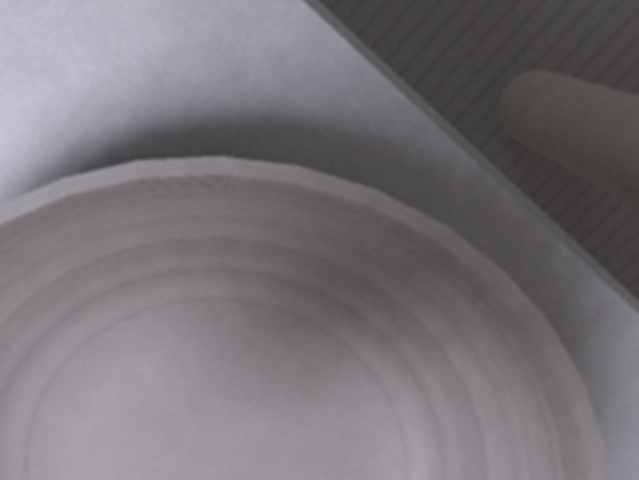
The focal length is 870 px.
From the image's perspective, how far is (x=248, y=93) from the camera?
178 millimetres

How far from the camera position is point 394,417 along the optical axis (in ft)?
0.640

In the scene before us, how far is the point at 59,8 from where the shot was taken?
0.560 ft

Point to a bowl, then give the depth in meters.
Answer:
(213,432), 0.193 meters

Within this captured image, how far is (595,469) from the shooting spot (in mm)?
171

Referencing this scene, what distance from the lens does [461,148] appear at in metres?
0.184

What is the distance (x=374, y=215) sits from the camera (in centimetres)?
15.7
